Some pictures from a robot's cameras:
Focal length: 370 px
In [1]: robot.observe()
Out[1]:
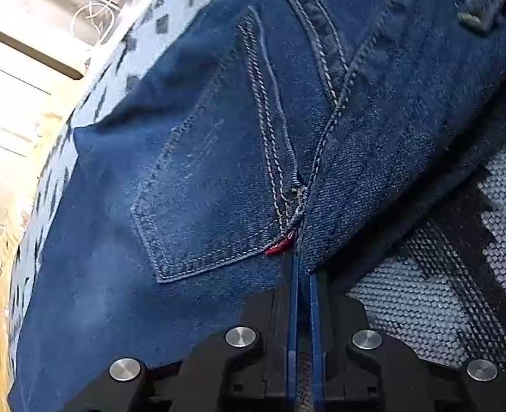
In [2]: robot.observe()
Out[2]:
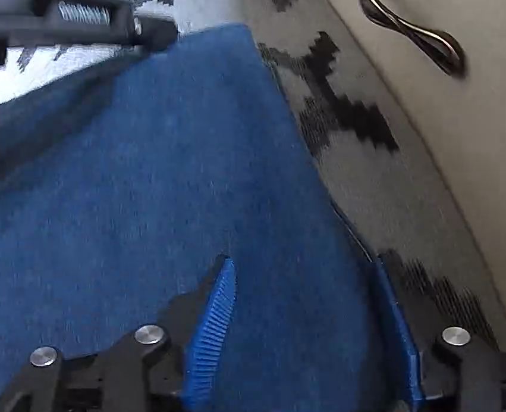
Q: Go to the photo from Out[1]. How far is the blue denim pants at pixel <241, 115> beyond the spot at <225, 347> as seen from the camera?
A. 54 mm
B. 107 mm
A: B
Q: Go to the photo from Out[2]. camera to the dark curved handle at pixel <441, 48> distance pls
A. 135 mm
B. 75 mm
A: A
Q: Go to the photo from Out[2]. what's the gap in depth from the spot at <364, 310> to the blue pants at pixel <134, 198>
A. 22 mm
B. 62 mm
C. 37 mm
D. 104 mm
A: C
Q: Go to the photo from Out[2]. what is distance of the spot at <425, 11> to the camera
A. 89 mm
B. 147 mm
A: B
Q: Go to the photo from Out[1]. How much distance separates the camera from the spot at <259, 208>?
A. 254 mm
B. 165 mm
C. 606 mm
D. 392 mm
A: B
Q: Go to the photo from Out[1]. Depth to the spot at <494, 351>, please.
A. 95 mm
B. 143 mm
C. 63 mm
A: A
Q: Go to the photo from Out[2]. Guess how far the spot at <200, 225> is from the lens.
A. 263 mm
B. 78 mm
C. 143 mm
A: C
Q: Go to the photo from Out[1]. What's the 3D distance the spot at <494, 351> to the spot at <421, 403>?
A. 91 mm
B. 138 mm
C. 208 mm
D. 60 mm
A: D
